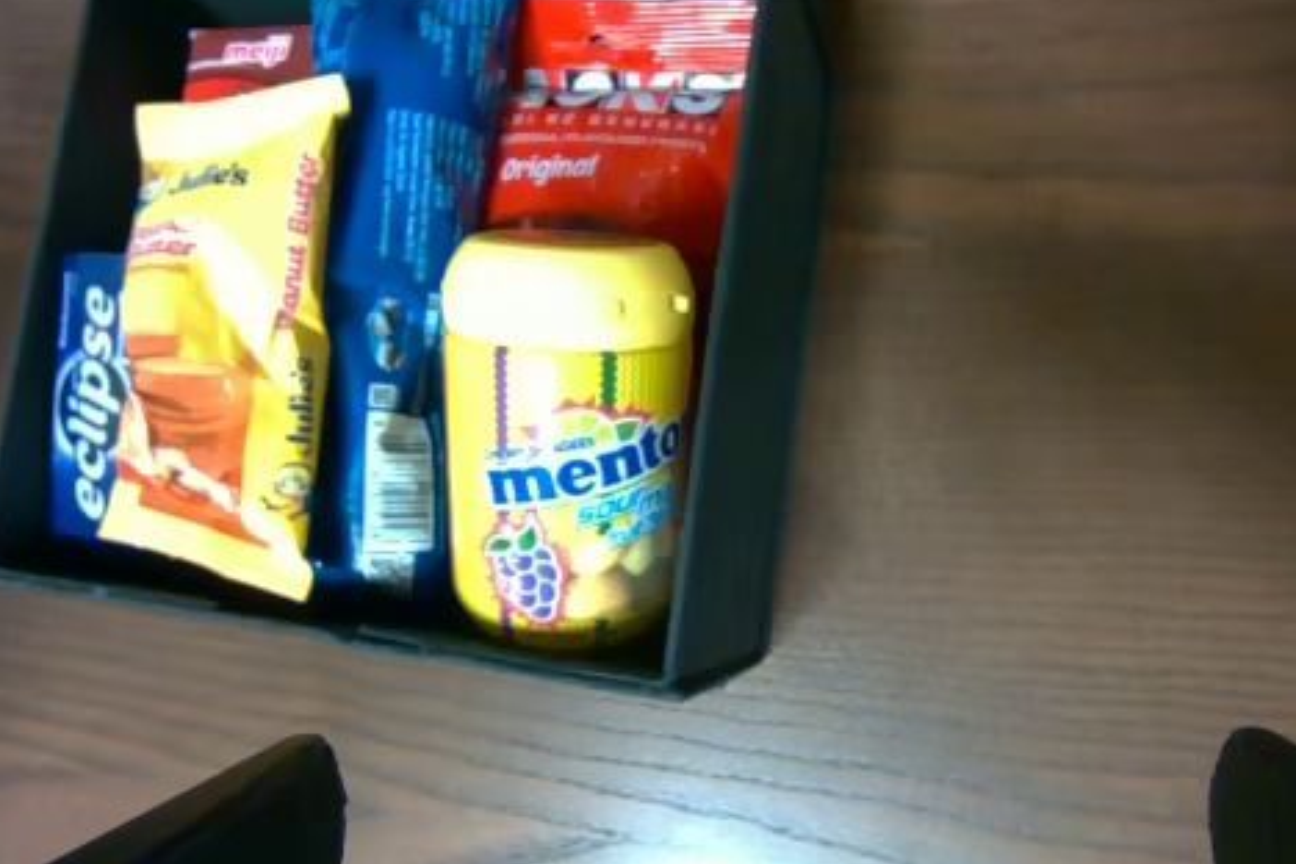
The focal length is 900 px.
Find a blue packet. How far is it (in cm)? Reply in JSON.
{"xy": [92, 369], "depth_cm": 23.3}
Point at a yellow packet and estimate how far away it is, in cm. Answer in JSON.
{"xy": [228, 342], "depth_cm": 20.8}
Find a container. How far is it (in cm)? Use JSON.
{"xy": [738, 530], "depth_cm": 21.7}
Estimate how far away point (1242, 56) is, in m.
0.252
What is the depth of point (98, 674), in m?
0.309
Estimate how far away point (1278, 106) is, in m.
0.248
